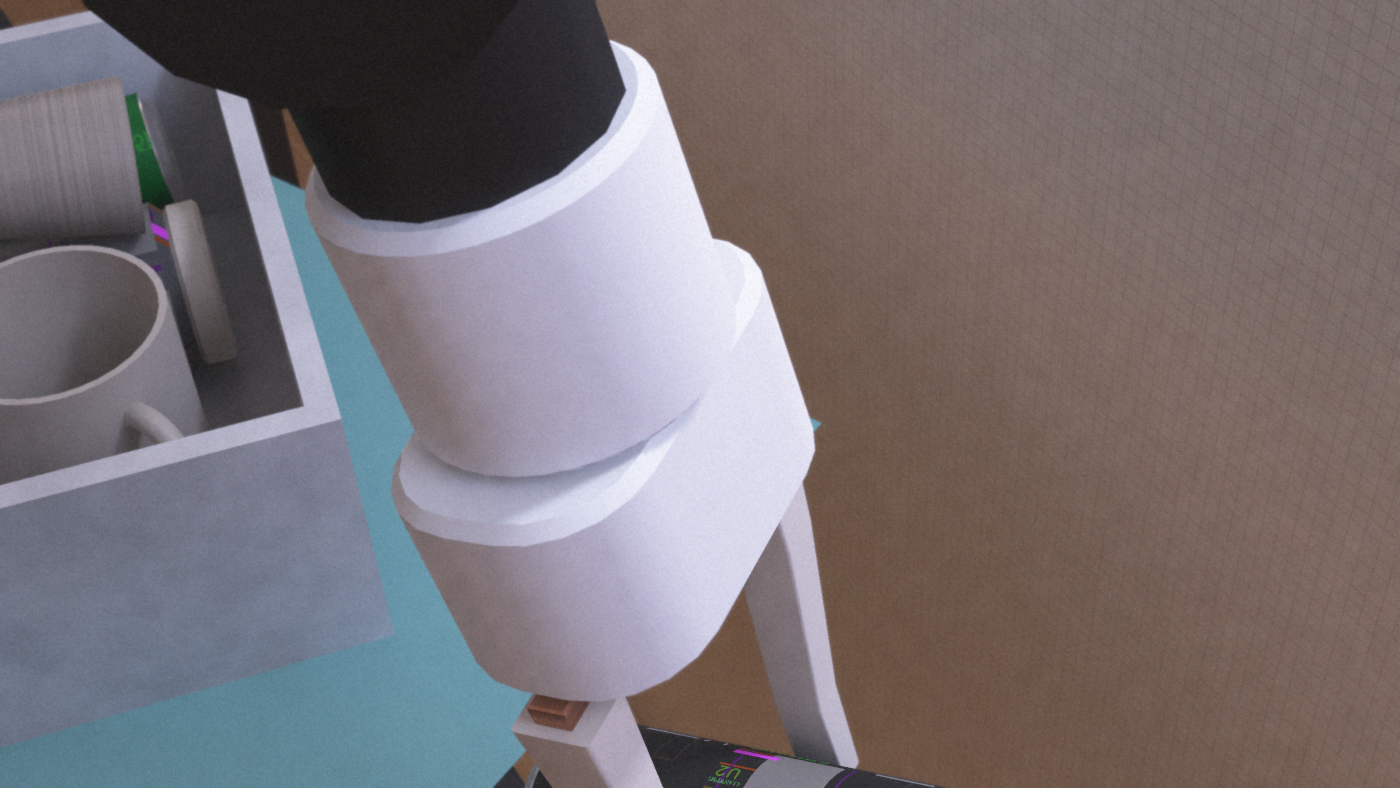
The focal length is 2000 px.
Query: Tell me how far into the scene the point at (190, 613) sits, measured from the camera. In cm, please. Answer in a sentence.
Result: In camera coordinates, the point at (190, 613) has a depth of 73.9 centimetres.
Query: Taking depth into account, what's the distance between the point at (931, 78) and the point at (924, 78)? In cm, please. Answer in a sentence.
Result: From the point at (931, 78) to the point at (924, 78) it is 0.6 centimetres.
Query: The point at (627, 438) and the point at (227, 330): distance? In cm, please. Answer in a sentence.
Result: Between the point at (627, 438) and the point at (227, 330), the distance is 52.1 centimetres.
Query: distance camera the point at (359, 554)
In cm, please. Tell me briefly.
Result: The point at (359, 554) sits 74.8 centimetres from the camera.
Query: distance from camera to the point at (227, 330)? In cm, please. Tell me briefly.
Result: The camera depth at the point at (227, 330) is 85.6 centimetres.
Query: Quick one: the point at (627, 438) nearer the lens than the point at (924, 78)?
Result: yes
